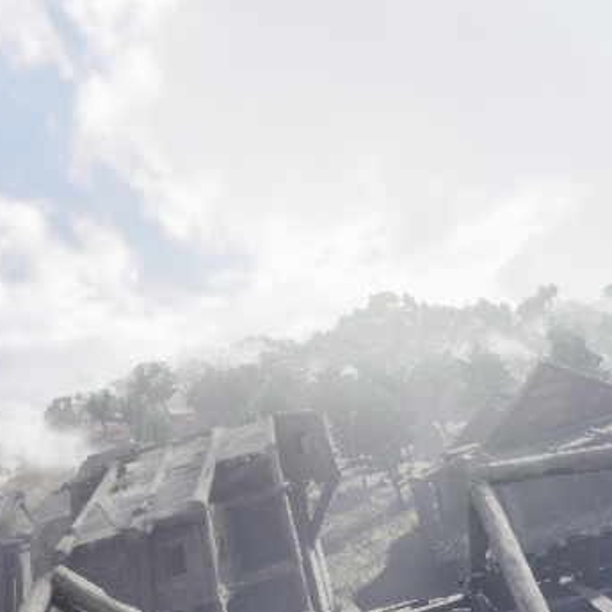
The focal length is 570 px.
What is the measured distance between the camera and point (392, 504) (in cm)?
4428

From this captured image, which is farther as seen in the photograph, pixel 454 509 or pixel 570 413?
pixel 454 509

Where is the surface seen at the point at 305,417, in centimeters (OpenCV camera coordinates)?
(7, 501, 2655)

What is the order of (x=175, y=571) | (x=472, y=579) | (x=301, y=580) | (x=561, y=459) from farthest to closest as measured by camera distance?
(x=175, y=571) > (x=301, y=580) > (x=472, y=579) > (x=561, y=459)

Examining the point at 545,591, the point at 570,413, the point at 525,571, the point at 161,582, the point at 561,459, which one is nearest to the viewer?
the point at 525,571

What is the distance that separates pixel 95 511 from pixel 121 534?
239cm

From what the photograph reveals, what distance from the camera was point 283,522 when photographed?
76.5 ft

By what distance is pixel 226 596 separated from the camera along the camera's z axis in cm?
2053

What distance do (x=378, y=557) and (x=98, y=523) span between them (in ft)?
57.3

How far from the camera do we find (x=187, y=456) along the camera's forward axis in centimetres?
2499

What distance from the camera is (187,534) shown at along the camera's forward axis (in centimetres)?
2123

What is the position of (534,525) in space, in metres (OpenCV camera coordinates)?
(9.38, 8.89, 23.44)

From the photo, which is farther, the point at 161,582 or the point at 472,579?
the point at 161,582

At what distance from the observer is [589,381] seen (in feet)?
84.1

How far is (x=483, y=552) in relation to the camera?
13.6 m

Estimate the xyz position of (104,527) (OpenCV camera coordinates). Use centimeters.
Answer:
(-703, 776, 2147)

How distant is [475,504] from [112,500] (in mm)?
16254

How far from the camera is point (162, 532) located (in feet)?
70.1

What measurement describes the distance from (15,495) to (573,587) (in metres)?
46.0

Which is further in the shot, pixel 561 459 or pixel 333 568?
pixel 333 568

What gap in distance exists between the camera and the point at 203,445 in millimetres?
25829

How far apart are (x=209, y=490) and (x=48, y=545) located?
2061cm

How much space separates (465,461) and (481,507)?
58.2 ft
